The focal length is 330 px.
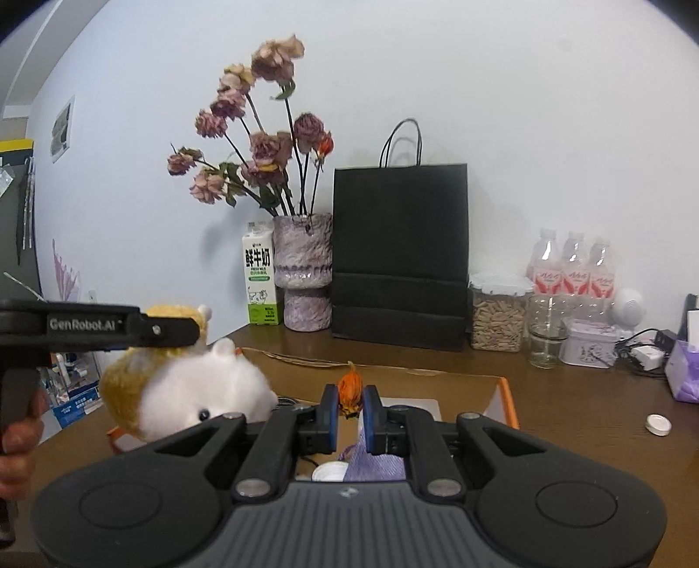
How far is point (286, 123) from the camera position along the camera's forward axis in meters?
0.675

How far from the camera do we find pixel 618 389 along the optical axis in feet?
1.227

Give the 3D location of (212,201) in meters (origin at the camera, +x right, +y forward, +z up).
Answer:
(-0.268, 0.566, 0.224)

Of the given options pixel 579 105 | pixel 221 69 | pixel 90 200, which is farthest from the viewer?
pixel 90 200

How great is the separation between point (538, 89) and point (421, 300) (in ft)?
1.685

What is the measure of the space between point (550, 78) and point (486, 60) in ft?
0.455

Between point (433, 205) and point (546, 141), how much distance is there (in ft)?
0.975

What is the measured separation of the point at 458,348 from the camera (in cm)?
56.2

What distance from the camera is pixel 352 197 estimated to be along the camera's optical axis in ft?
1.879

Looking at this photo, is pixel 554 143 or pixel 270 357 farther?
pixel 554 143

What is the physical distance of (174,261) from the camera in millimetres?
941

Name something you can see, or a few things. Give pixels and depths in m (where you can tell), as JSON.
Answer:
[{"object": "white bottle cap", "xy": [658, 424]}, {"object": "toy", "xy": [183, 388]}, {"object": "purple knitted cloth", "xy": [377, 463], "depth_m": 0.259}, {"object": "green-and-white milk carton", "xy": [261, 279], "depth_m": 0.706}, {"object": "black paper bag", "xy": [400, 258], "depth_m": 0.566}, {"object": "purple tissue pack", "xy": [686, 378]}]

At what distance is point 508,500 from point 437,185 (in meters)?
0.535

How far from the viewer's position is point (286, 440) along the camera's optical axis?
0.077 metres

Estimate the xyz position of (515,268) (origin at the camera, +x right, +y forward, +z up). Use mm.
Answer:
(335, 596, 96)

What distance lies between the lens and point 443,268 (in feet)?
1.766

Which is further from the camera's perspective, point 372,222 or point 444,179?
point 372,222

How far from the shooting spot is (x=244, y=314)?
0.884m
